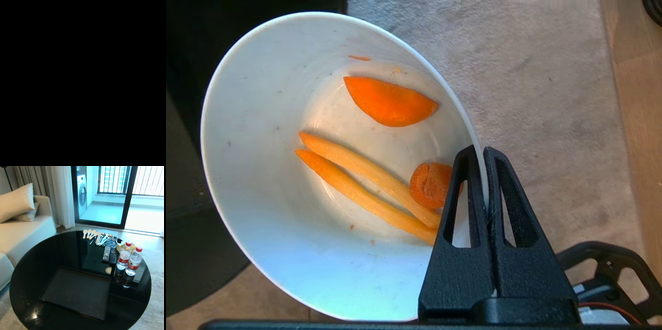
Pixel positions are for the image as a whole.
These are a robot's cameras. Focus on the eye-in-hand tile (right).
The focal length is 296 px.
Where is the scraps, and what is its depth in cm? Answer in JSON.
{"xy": [387, 103], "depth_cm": 13.9}
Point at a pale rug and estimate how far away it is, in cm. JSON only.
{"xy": [538, 83], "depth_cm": 71.9}
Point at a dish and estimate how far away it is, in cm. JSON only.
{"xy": [276, 138], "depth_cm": 14.4}
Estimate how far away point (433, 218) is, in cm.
15.2
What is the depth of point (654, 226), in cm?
77.0
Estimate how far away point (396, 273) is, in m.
0.147
